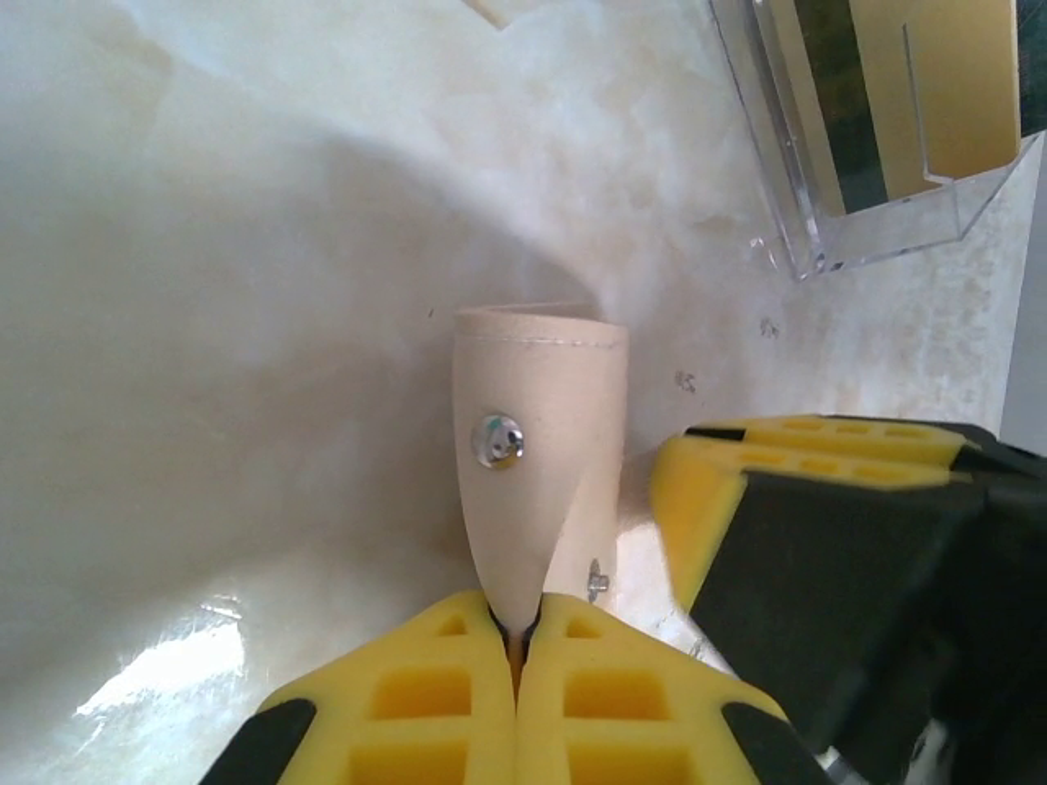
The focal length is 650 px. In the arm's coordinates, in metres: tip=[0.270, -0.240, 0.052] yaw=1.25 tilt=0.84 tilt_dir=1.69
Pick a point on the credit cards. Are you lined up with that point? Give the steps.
Credit cards: pixel (967, 76)
Going straight down, the gripper lands at: (372, 560)
Offset right in the picture ≈ 0.153 m
Offset up in the picture ≈ 0.112 m
Picture right, in the arm's axes = (cos(yaw), sin(yaw)) = (cos(1.25), sin(1.25)) = (0.315, 0.949)
Picture up, in the arm's axes = (-sin(yaw), cos(yaw)) = (-0.949, 0.315)
Move = offset right × picture right + offset up × picture up = 0.153 × (0.315, 0.949) + 0.112 × (-0.949, 0.315) = (-0.058, 0.180) m
Target = tip + move = (0.270, -0.240) + (-0.058, 0.180) = (0.212, -0.060) m
Length of the move = √((-0.058)² + 0.180²) = 0.189 m
Lined up (within 0.02 m)? 0.189 ≥ 0.02, so no
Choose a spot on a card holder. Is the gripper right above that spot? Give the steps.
Card holder: pixel (539, 426)
Going straight down, the gripper lands at: (372, 560)
Offset right in the picture ≈ 0.008 m
Offset up in the picture ≈ 0.029 m
Picture right, in the arm's axes = (cos(yaw), sin(yaw)) = (cos(1.25), sin(1.25)) = (0.315, 0.949)
Picture up, in the arm's axes = (-sin(yaw), cos(yaw)) = (-0.949, 0.315)
Move = offset right × picture right + offset up × picture up = 0.008 × (0.315, 0.949) + 0.029 × (-0.949, 0.315) = (-0.025, 0.017) m
Target = tip + move = (0.270, -0.240) + (-0.025, 0.017) = (0.245, -0.223) m
Length of the move = √((-0.025)² + 0.017²) = 0.030 m
Lined up (within 0.02 m)? 0.030 ≥ 0.02, so no
